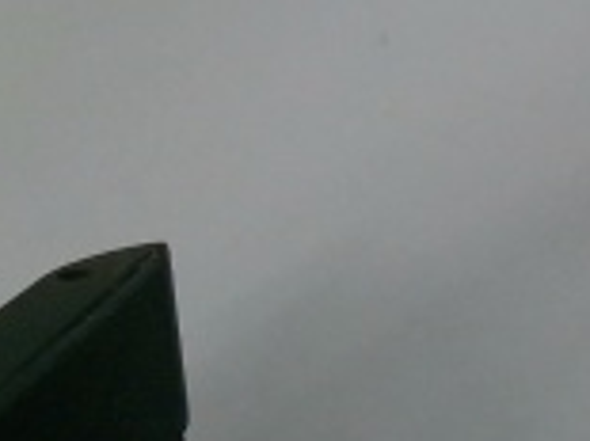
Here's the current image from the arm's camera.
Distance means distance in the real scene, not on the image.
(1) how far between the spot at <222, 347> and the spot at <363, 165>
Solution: around 45 mm
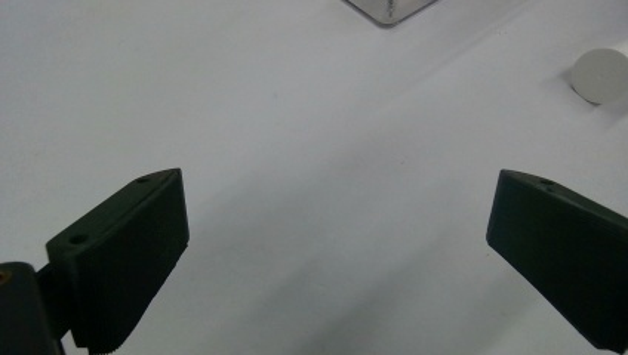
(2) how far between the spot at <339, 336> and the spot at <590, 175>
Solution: around 135 mm
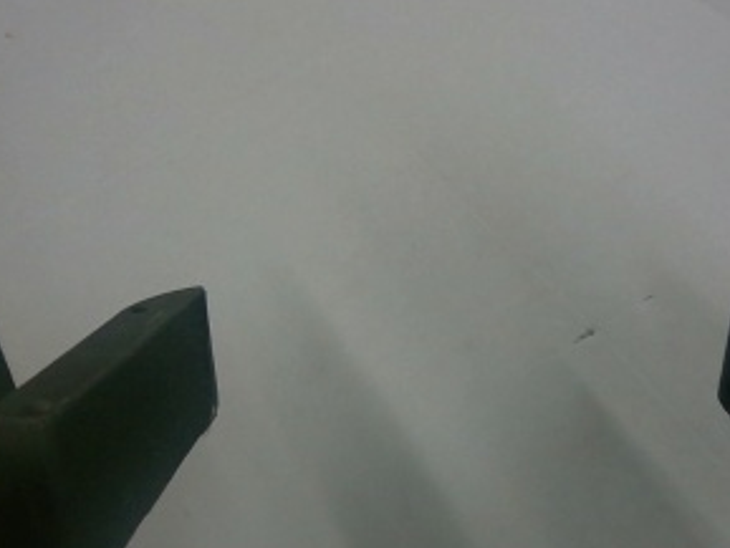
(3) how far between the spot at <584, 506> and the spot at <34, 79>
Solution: around 213 mm
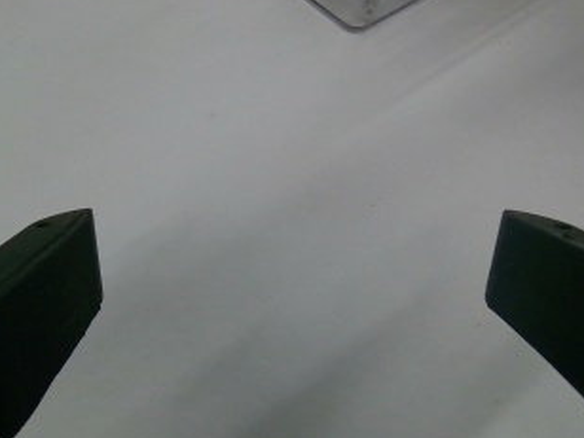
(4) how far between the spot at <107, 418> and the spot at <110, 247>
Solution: around 59 mm
